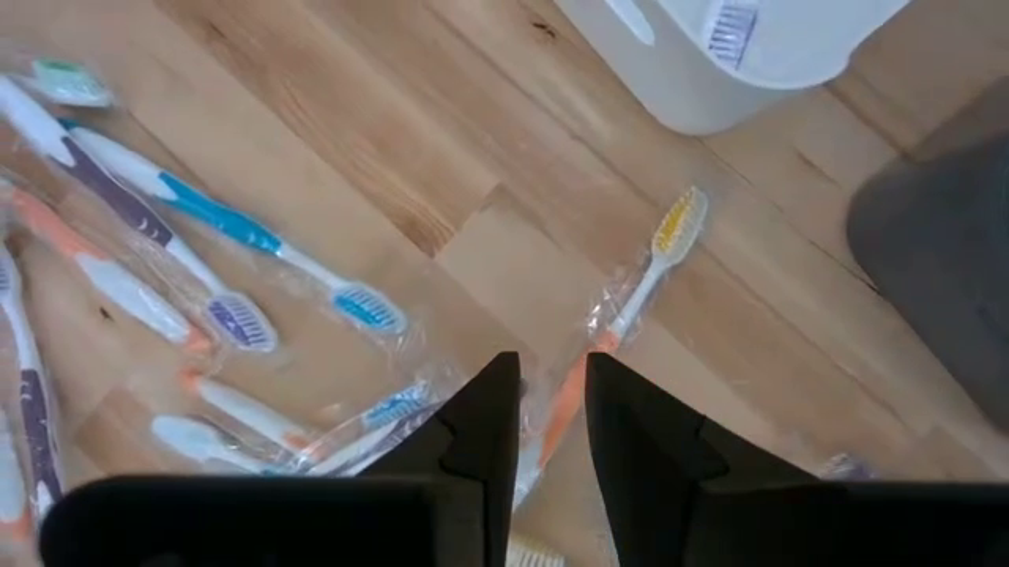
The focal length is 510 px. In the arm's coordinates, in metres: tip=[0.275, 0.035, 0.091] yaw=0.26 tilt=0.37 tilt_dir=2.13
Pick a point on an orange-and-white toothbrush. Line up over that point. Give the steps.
Orange-and-white toothbrush: at (120, 285)
Spot straight below the gripper: (559, 329)
Offset right in the picture ≈ -0.193 m
Offset up in the picture ≈ 0.017 m
Picture right, in the arm's axes = (cos(yaw), sin(yaw)) = (cos(0.26), sin(0.26)) = (0.966, 0.257)
Picture up, in the arm's axes = (-sin(yaw), cos(yaw)) = (-0.257, 0.966)
Move = offset right · picture right + offset up · picture up = -0.193 · (0.966, 0.257) + 0.017 · (-0.257, 0.966) = (-0.191, -0.033) m
New position = tip + move = (0.275, 0.035) + (-0.191, -0.033) = (0.084, 0.002) m
Length of the move = √((-0.191)² + (-0.033)²) = 0.194 m
Lined up to begin with (within 0.02 m)? 0.194 ≥ 0.02, so no
